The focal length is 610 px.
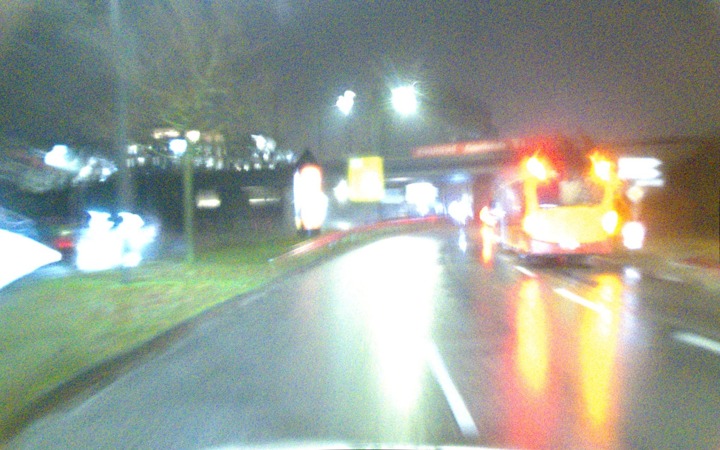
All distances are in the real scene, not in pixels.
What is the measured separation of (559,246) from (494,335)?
36.3 feet

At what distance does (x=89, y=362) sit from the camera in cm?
565

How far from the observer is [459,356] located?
21.9 ft

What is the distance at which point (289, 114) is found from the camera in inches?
669

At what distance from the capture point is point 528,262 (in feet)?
61.3

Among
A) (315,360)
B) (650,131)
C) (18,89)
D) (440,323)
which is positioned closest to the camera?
(315,360)

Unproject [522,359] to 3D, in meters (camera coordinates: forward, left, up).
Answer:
(6.61, -1.71, -1.43)

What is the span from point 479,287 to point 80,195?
92.4 feet

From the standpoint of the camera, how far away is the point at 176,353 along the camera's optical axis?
6.80 meters

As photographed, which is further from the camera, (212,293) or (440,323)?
(212,293)

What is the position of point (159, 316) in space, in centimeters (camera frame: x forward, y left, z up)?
(806, 275, -121)

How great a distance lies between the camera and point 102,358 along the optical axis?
18.9 ft

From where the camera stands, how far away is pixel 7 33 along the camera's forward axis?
5.12m

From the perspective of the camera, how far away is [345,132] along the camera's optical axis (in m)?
45.9

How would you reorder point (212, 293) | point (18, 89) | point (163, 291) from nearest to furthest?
point (18, 89) → point (212, 293) → point (163, 291)

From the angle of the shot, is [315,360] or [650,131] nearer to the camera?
[315,360]

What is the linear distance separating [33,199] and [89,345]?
114 ft

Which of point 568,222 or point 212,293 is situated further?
point 568,222

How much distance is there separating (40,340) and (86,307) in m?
2.82

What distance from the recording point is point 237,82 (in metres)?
17.2

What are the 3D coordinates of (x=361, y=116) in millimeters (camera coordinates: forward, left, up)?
(45556, 347, 7487)

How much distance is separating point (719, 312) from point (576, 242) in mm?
8529

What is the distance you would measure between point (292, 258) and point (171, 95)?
226 inches
